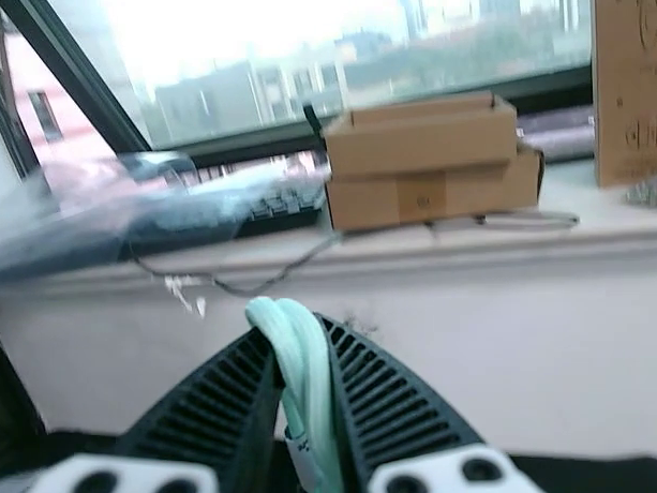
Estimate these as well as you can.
Taking 20cm as the threshold, is point [322, 283] beyond it from the camera? (yes/no)
Yes
Taking 80cm as the threshold, is point [464, 174] beyond it from the camera? (yes/no)
No
Taking 20cm as the threshold, is point [431, 295] beyond it from the camera? (yes/no)
Yes
Taking 100cm as the threshold, is point [437, 368] beyond it from the camera? (yes/no)
No
Taking 50cm as the threshold, is point [370, 95] beyond it from the camera? (yes/no)
Yes
Taking 77cm as the threshold, is point [493, 221] beyond it from the camera? (yes/no)
No
